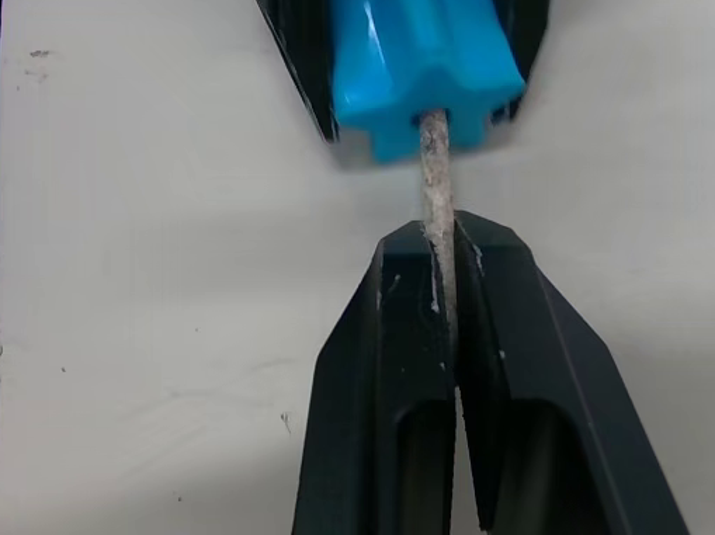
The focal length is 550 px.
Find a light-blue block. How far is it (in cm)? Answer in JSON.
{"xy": [419, 37], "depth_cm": 9.6}
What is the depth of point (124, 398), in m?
0.099
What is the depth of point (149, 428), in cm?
9.7
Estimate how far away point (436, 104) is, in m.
0.102
